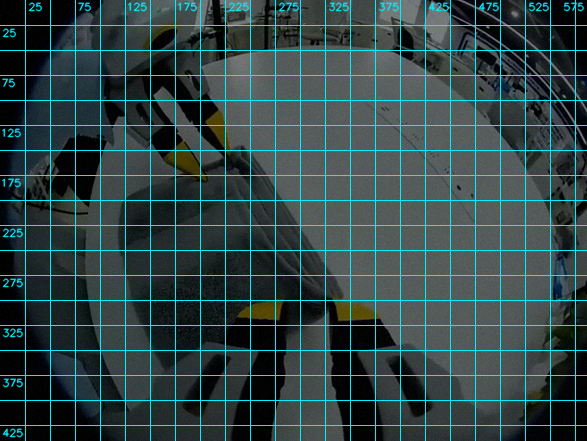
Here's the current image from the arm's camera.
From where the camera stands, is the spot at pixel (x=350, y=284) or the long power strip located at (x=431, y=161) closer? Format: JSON {"answer": "spot at pixel (x=350, y=284)"}
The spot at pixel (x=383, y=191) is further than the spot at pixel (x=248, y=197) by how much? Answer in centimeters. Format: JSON {"answer_cm": 5.9}
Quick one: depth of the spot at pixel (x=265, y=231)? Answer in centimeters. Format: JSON {"answer_cm": 14.5}
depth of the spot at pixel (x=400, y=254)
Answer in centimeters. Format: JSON {"answer_cm": 18.4}
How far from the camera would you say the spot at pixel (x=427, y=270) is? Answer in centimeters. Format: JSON {"answer_cm": 17.5}
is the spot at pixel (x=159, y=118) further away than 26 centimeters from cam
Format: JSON {"answer": false}
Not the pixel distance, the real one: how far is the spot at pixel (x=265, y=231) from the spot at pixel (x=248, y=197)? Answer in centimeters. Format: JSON {"answer_cm": 3.6}
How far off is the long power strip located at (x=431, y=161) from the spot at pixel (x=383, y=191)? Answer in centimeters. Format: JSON {"answer_cm": 13.0}
